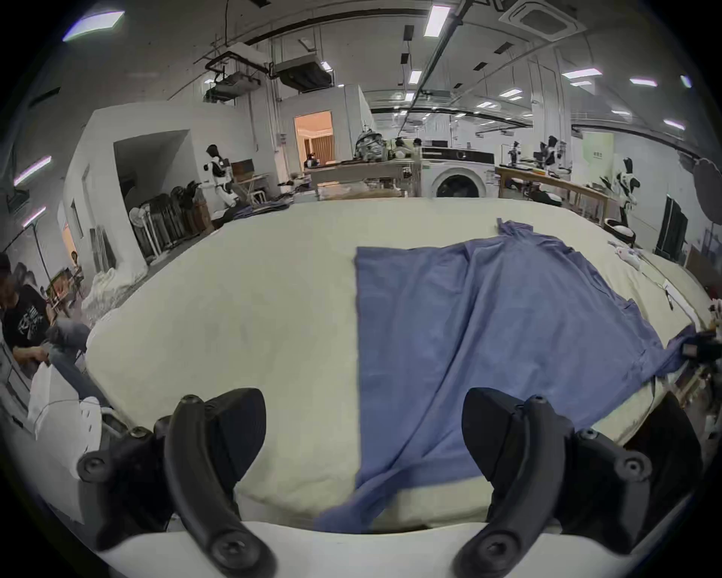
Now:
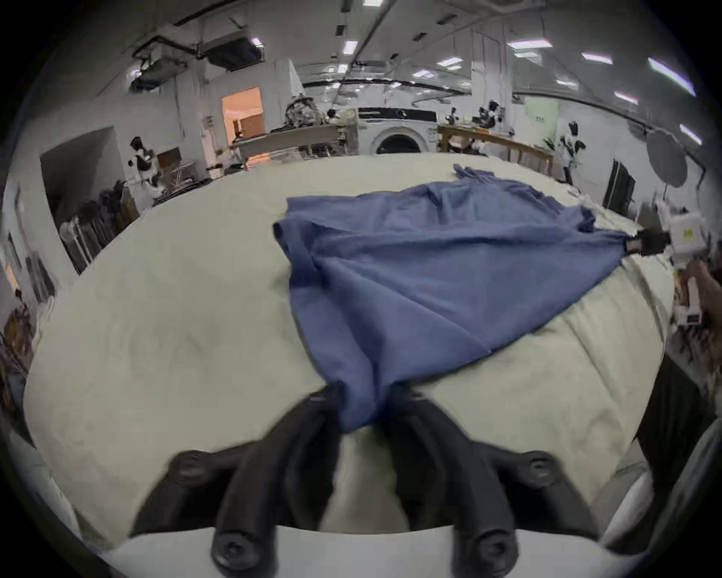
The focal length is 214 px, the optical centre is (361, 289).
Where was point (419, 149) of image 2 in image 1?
[477, 190]
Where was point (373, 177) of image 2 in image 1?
[426, 229]
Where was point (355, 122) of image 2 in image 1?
[419, 161]
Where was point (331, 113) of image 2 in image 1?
[398, 142]
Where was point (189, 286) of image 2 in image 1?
[286, 301]
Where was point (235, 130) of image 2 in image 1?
[306, 149]
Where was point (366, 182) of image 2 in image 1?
[419, 234]
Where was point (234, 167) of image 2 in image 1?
[304, 186]
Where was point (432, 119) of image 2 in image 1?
[490, 160]
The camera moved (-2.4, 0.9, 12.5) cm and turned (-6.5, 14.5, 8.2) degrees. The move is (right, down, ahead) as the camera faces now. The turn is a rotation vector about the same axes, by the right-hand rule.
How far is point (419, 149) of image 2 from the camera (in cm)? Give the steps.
In image 1: (477, 190)
Lens distortion: too large to triangulate
Depth ≈ 132.3 cm
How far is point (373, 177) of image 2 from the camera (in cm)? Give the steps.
In image 1: (426, 229)
Lens distortion: too large to triangulate
Depth ≈ 46.3 cm
